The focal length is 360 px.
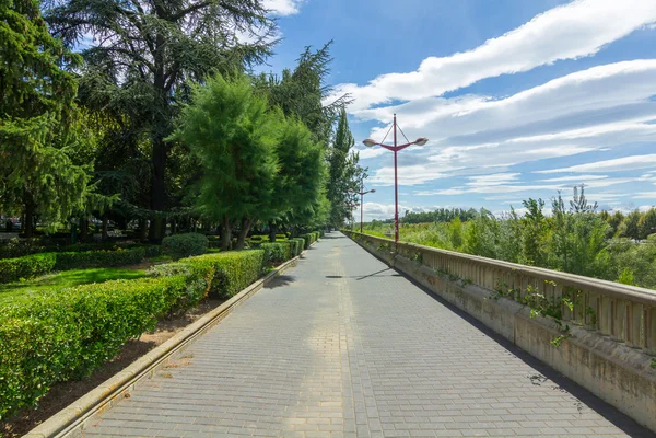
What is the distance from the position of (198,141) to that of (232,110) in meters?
1.70

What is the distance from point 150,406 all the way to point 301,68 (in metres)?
21.7

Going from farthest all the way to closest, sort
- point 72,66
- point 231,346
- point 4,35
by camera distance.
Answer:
1. point 72,66
2. point 4,35
3. point 231,346

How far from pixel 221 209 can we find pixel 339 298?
6217mm

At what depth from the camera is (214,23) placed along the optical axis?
19.8 metres

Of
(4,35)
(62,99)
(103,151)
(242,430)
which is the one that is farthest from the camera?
(103,151)

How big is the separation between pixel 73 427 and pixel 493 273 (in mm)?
6498

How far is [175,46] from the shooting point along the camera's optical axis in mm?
18031

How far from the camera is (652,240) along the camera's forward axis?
29.6ft

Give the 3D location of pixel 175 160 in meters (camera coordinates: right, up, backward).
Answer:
(-10.65, 4.08, -24.80)

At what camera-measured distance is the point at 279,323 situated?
277 inches

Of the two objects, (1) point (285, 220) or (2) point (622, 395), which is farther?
(1) point (285, 220)

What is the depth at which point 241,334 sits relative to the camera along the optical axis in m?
6.27

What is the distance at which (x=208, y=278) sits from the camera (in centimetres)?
759

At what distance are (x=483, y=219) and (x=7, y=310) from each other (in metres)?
12.7

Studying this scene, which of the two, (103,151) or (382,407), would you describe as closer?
(382,407)

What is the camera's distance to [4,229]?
1800 inches

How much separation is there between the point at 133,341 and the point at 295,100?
16.7 metres

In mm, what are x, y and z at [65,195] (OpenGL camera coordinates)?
(-7607, 680, -10273)

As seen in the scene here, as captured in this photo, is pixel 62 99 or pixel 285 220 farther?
pixel 285 220

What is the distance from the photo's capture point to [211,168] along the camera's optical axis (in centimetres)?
1264

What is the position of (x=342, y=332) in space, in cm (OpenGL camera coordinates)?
(27, -205, -645)

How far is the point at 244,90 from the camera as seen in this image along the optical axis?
12516 millimetres
